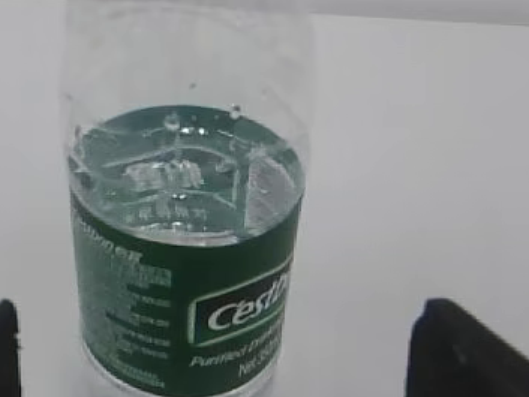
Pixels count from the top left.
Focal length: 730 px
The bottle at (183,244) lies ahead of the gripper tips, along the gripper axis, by 0.039 meters.
